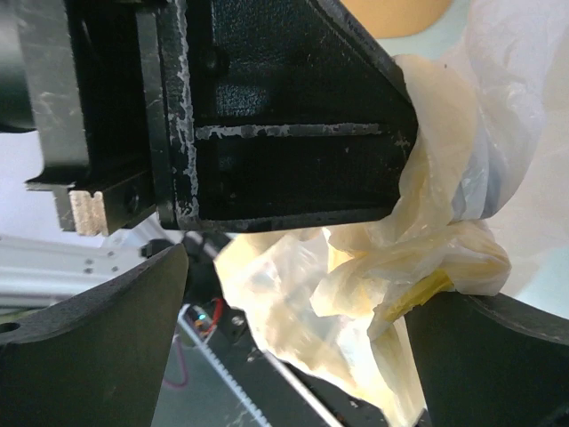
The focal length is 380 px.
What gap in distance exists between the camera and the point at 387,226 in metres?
0.105

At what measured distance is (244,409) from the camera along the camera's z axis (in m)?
0.513

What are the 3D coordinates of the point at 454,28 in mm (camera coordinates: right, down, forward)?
(212, -231, 469)

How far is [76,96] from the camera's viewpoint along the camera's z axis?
0.242 feet

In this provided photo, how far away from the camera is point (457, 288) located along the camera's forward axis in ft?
0.328

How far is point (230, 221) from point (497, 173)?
2.83 inches

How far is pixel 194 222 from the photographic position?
9.0cm

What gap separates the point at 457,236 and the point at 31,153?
2.335 ft

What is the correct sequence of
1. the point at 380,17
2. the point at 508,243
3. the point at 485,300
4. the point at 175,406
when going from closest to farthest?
1. the point at 485,300
2. the point at 508,243
3. the point at 380,17
4. the point at 175,406

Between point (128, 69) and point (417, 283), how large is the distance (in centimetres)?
8.8

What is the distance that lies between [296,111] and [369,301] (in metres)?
0.060

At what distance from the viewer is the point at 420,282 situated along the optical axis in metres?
0.103

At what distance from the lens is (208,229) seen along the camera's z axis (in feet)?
0.302

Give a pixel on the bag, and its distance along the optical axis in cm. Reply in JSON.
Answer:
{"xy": [447, 178], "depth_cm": 9.7}

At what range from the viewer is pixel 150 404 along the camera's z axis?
11.5 cm

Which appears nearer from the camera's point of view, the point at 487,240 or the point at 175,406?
the point at 487,240

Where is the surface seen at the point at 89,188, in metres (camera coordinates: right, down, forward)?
(-0.038, -0.005, 0.075)

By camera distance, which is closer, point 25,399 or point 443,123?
point 25,399
